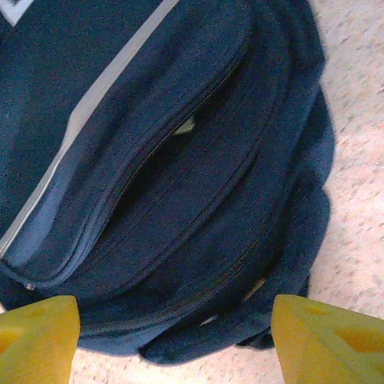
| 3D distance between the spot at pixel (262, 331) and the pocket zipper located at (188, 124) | 130 millimeters |
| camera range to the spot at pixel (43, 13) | 216 millimeters |
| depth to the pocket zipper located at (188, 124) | 194 millimeters |
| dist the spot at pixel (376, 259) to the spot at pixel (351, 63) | 133 millimeters |
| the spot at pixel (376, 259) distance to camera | 202 millimeters |
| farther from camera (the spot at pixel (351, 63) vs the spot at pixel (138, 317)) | The spot at pixel (351, 63) |
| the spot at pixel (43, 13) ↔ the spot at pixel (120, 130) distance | 117 millimeters |
